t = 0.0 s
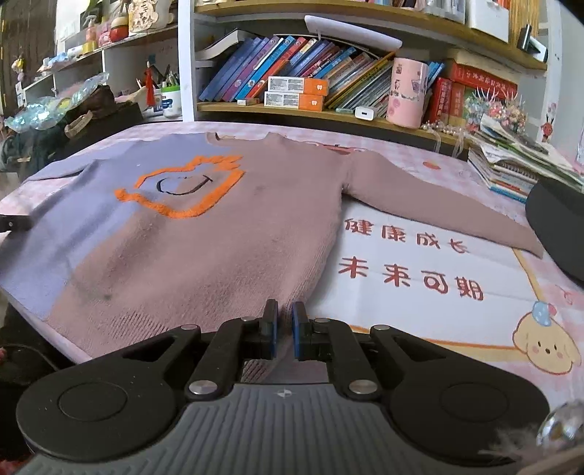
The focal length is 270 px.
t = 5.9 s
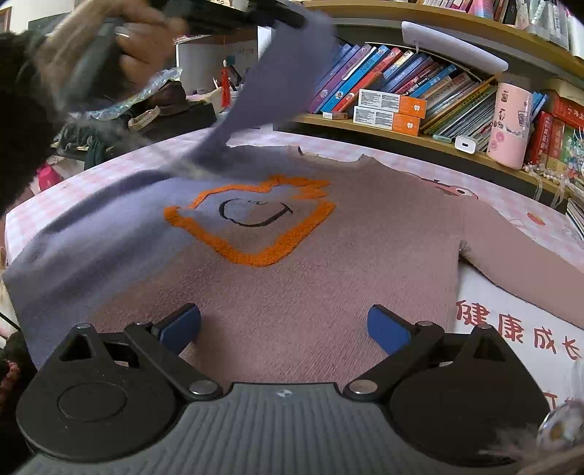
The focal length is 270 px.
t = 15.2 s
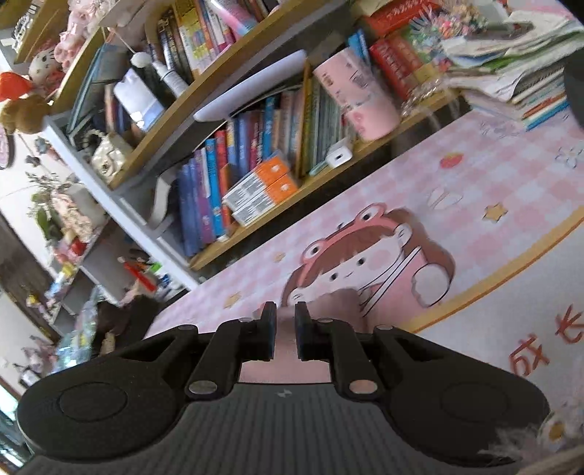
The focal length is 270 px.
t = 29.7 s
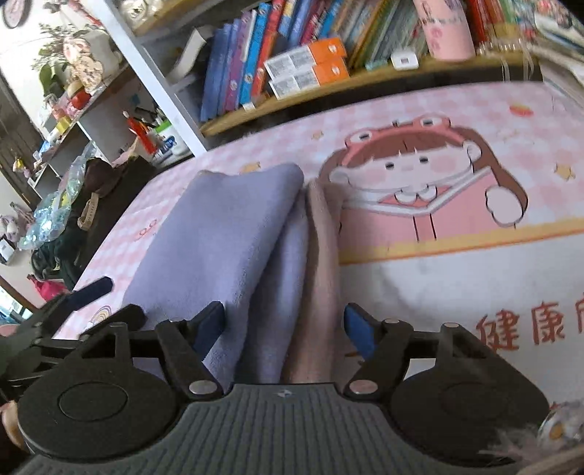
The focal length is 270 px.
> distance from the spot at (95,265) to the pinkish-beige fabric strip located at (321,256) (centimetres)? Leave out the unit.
50.7
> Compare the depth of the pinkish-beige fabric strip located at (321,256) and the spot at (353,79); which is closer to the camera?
pinkish-beige fabric strip located at (321,256)
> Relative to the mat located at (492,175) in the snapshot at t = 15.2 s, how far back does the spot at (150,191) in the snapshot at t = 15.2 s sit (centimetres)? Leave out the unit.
46.3
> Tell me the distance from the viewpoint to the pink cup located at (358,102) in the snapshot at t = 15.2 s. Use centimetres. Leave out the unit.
39.7
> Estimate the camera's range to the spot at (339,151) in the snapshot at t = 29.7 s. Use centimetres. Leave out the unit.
32.1
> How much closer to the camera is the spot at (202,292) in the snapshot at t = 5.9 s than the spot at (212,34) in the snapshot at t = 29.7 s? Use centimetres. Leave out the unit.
25.7
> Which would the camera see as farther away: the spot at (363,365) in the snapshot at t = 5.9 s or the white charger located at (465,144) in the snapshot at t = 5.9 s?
white charger located at (465,144) in the snapshot at t = 5.9 s
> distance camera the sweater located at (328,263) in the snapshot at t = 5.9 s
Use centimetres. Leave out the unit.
19.4
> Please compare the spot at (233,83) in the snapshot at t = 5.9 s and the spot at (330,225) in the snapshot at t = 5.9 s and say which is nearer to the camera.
spot at (330,225) in the snapshot at t = 5.9 s
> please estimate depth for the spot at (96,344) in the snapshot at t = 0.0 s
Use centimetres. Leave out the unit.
12.7
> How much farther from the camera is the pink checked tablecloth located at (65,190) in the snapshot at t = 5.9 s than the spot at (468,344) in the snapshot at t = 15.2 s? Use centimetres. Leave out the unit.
22.0
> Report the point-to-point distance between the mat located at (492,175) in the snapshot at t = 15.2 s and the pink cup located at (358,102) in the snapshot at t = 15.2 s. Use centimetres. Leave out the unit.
25.5
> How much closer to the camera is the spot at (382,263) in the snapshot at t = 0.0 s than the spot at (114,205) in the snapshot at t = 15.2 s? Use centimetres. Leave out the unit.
32.6
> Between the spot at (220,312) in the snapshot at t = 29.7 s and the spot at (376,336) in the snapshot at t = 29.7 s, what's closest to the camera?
spot at (376,336) in the snapshot at t = 29.7 s
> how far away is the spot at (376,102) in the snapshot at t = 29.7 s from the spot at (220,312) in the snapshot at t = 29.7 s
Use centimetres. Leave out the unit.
40.9
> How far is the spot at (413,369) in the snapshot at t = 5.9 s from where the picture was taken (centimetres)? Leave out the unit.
6.3
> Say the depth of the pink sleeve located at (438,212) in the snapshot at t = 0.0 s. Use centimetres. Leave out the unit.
27.9
